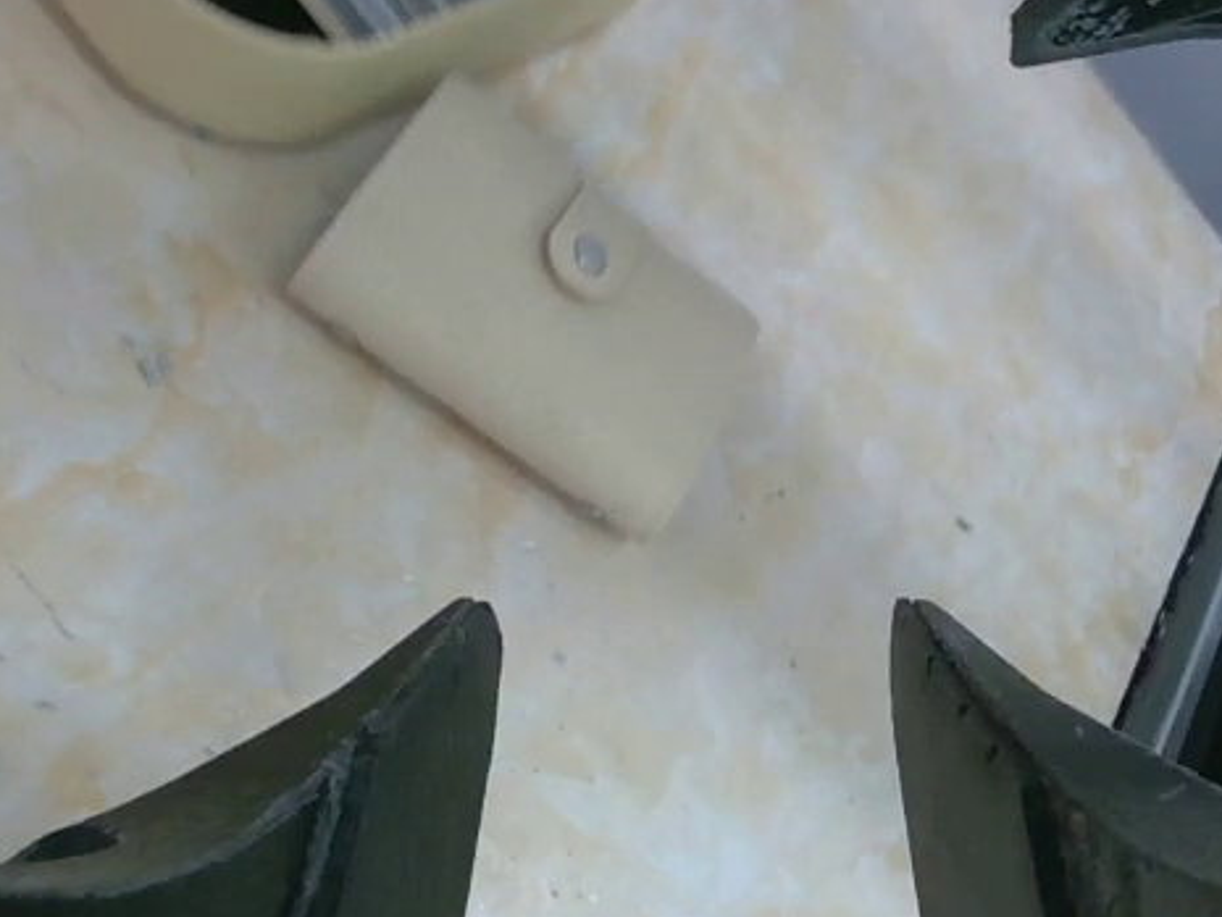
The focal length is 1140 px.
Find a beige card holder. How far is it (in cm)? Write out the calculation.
Location: (482, 269)
Edges: (366, 178), (719, 430)
Size in the image = √((719 − 366)² + (430 − 178)²) = 434 px
Actual size ≈ 10.4 cm
Depth = focal length × actual size / size in the image = 1140 × 10.4 / 434 = 27.3 cm
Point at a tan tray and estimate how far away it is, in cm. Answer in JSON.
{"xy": [250, 82], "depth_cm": 24.4}
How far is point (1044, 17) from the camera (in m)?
0.169
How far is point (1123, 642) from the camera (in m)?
0.401
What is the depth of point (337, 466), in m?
0.258
